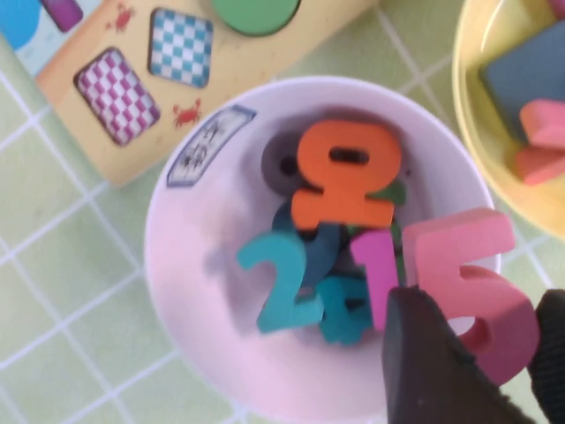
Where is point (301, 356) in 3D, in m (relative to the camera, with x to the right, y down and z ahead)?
(0.007, 0.057, 0.219)

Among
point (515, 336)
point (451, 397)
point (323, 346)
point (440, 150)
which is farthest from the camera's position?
point (323, 346)

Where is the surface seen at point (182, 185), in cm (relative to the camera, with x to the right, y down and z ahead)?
(-3.9, -1.2, 20.3)

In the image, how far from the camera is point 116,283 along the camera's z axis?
255 millimetres

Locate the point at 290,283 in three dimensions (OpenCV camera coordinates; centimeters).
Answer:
(0.2, 2.6, 20.5)

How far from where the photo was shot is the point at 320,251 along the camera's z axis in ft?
0.681

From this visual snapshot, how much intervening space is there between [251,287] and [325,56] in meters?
0.102

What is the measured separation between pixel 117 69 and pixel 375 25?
0.110 m

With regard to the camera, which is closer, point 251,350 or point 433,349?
point 433,349

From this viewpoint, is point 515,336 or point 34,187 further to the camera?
point 34,187

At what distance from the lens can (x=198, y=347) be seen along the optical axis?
0.200 meters

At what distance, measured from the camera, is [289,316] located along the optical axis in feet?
0.685

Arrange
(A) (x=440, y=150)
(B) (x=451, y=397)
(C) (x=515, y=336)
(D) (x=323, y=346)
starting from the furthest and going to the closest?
(D) (x=323, y=346)
(A) (x=440, y=150)
(C) (x=515, y=336)
(B) (x=451, y=397)

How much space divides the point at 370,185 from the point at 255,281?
0.073 metres

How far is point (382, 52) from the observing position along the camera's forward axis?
21.6 cm

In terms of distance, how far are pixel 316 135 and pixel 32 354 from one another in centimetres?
18.3

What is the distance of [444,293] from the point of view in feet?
0.372

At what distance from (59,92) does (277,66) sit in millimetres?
101

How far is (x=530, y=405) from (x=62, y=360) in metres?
0.217

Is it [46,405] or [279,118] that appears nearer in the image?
[279,118]

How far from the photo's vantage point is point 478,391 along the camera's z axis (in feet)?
0.237

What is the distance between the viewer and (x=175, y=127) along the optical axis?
0.762ft

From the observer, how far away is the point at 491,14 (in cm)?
20.0
